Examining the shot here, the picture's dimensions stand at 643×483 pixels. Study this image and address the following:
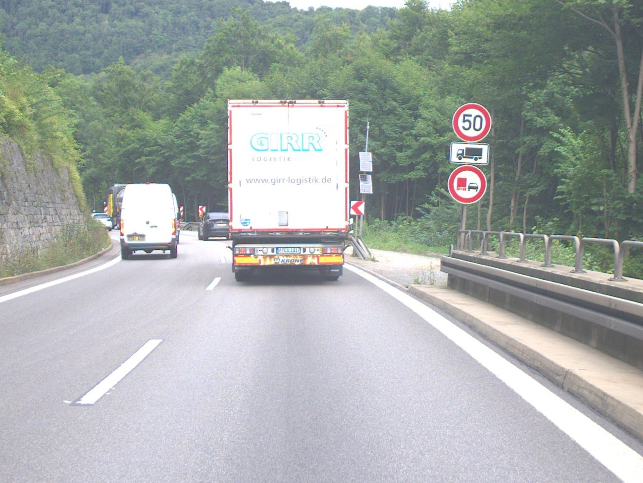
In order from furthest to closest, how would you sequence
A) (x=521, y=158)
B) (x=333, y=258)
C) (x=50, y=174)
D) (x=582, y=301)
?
(x=521, y=158)
(x=50, y=174)
(x=333, y=258)
(x=582, y=301)

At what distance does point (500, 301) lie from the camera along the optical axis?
2244cm

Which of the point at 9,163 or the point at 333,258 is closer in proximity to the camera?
the point at 333,258

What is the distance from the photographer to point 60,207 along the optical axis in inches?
1931

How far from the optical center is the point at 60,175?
51862 millimetres

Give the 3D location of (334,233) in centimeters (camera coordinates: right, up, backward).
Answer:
(28, 18, -2972)

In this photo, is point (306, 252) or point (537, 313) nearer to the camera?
point (537, 313)

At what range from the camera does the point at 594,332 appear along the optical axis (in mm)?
15409

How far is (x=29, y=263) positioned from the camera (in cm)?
3382

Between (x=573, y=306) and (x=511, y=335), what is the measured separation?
929mm

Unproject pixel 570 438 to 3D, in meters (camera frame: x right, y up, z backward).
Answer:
(1.71, -1.34, -9.92)

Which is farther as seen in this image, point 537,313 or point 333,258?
point 333,258

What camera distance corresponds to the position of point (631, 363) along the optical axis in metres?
13.2

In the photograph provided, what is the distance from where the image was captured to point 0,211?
37.1 m

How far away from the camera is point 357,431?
1023 cm

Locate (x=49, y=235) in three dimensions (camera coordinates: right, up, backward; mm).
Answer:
(-8312, 176, -44289)

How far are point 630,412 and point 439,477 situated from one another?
7.80ft

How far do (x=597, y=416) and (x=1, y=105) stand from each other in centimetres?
3162

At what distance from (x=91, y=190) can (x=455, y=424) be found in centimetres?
5823

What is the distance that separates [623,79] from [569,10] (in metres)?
2.26

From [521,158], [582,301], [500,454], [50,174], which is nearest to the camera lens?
[500,454]

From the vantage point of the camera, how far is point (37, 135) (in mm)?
47882

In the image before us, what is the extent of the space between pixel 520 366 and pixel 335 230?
51.3 ft
